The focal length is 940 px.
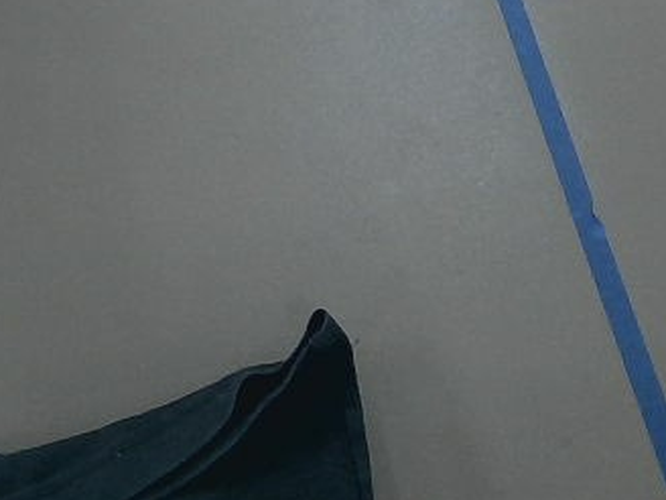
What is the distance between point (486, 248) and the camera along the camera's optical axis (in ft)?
1.223

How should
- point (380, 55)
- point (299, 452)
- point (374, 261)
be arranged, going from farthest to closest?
point (380, 55)
point (374, 261)
point (299, 452)

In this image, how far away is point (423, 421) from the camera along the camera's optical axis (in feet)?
1.161

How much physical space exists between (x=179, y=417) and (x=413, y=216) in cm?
12.1

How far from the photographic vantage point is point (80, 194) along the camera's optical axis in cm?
38.8

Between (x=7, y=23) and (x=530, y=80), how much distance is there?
0.765ft

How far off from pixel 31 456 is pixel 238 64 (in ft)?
0.597

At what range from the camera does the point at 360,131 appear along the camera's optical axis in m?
0.391

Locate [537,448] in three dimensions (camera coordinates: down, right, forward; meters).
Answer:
(0.072, 0.074, 0.348)

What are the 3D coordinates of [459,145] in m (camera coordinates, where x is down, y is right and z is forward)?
(-0.043, 0.052, 0.387)

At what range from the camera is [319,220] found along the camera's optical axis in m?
0.380

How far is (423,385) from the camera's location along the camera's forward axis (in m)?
0.358

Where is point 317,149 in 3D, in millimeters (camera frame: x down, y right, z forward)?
(-42, -6, 389)

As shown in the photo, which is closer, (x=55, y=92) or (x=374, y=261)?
(x=374, y=261)

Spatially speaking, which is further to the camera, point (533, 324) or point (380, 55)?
point (380, 55)

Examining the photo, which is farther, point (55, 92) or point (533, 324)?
point (55, 92)

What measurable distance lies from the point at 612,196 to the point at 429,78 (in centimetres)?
8.8

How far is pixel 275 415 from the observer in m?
0.353

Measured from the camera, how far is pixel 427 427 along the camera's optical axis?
1.158 feet

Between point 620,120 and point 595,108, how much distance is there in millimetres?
11

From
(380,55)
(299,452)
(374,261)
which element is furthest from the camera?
(380,55)

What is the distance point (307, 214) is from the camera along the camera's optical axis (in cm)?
38.1

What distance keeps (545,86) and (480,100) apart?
0.090 ft
